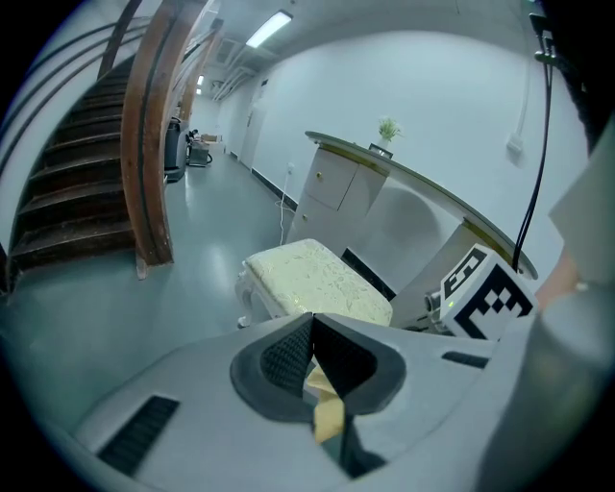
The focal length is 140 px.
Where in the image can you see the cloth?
(327, 415)

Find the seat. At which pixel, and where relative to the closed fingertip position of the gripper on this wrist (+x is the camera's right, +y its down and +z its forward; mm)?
(316, 280), offset (8, 29, 221)

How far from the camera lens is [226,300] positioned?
0.614 meters

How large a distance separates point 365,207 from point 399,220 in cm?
39.4

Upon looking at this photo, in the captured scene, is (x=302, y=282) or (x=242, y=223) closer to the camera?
(x=302, y=282)

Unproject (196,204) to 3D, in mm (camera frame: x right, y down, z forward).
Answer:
(-1044, -375, 1113)

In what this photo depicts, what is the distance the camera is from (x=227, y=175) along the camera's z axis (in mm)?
1956

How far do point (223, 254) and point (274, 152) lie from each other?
174.8 cm

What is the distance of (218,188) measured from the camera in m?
1.499

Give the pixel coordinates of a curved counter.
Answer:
[412, 183]

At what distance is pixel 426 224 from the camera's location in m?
0.772

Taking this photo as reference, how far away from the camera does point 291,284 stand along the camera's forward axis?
0.295 meters

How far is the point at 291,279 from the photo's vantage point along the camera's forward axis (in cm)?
30.7

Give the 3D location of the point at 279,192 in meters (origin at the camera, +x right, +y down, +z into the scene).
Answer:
(-0.416, -0.715, 1.896)

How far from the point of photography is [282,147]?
172.0 centimetres

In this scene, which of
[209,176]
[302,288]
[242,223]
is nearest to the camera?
[302,288]

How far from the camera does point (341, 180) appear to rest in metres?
0.597

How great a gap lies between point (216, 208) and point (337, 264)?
4.209 ft

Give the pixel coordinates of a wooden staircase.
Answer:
(86, 191)

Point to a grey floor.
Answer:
(115, 336)

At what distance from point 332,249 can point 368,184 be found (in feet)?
1.284

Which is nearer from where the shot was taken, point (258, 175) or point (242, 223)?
point (242, 223)
